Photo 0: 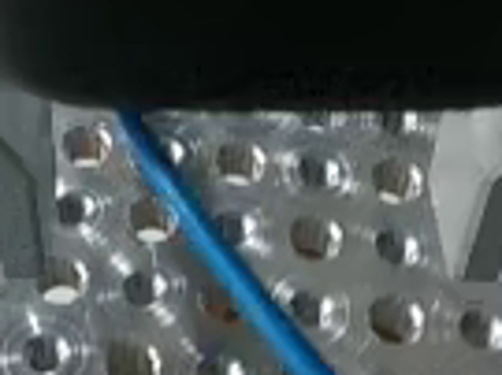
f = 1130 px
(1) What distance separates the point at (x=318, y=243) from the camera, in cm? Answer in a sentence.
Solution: The point at (x=318, y=243) appears at a camera distance of 20 centimetres.
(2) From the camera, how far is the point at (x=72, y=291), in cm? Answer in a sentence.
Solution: The range from the camera to the point at (x=72, y=291) is 19 centimetres.
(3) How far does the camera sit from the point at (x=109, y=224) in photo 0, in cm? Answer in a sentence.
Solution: The point at (x=109, y=224) in photo 0 is at a depth of 20 centimetres.
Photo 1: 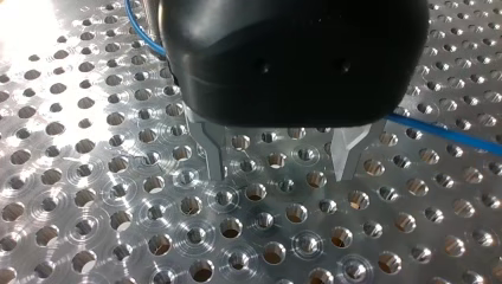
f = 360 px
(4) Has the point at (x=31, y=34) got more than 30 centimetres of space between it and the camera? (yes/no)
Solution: no
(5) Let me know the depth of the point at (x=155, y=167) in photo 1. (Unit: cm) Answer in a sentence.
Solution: The estimated depth of the point at (x=155, y=167) in photo 1 from the camera is 16 centimetres.
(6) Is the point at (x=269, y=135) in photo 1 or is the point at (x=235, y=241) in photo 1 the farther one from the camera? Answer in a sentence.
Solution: Comparing the point at (x=269, y=135) in photo 1 with the point at (x=235, y=241) in photo 1, the object at greater depth is the point at (x=269, y=135) in photo 1.
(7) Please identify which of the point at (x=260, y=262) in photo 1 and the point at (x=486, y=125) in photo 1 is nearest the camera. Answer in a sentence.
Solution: Of the point at (x=260, y=262) in photo 1 and the point at (x=486, y=125) in photo 1, the one in front from the camera's view is the point at (x=260, y=262) in photo 1.
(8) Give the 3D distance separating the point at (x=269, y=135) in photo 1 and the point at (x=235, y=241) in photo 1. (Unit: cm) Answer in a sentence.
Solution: The vector from the point at (x=269, y=135) in photo 1 to the point at (x=235, y=241) in photo 1 has a length of 6 centimetres.
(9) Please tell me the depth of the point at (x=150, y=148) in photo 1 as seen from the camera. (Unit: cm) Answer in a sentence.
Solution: The camera sees the point at (x=150, y=148) in photo 1 at a depth of 17 centimetres.
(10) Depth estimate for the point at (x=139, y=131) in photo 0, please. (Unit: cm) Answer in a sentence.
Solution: The distance between the camera and the point at (x=139, y=131) in photo 0 comes out to 21 centimetres.
